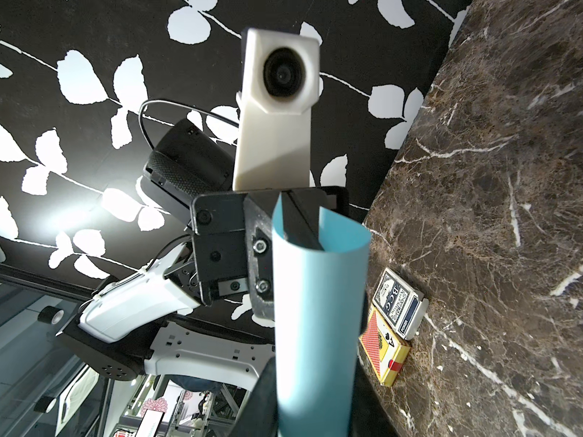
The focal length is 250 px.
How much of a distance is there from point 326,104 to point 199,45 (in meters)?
0.296

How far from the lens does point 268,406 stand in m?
0.067

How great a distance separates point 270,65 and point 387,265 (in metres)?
0.425

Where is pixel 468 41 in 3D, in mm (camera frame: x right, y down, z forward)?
(333, -308, 442)

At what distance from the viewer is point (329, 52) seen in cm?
55.0

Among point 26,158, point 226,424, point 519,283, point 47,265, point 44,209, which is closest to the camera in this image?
point 519,283

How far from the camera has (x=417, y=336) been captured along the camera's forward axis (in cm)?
33.1

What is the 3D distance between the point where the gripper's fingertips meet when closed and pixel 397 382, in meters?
0.328

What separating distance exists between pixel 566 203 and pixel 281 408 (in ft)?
1.000

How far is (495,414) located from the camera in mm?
210

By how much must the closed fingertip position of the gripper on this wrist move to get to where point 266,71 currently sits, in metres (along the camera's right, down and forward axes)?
(-0.018, -0.111, 0.013)

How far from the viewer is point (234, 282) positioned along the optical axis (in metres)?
0.141

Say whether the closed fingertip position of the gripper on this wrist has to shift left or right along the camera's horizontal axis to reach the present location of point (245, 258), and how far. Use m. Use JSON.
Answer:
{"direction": "left", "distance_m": 0.033}

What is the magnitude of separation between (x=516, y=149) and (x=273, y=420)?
0.372 metres

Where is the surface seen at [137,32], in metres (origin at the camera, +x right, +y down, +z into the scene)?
(-0.316, -0.358, 0.542)

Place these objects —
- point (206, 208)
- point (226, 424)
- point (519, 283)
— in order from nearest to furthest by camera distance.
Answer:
point (206, 208)
point (519, 283)
point (226, 424)

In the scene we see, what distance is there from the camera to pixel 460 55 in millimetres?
452

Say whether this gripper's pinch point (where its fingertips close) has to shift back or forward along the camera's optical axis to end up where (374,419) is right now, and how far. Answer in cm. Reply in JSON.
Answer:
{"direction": "back", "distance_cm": 3.5}

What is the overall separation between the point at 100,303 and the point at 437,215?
489 millimetres

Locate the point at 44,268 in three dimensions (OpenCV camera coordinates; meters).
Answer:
(-0.675, 0.128, 0.720)

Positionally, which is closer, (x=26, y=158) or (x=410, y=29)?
(x=410, y=29)

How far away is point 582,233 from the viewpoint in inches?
7.59

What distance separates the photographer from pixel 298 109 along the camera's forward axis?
0.113 metres

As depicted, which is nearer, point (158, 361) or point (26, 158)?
point (158, 361)

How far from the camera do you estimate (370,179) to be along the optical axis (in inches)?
25.30

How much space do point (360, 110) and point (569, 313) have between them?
0.517 metres
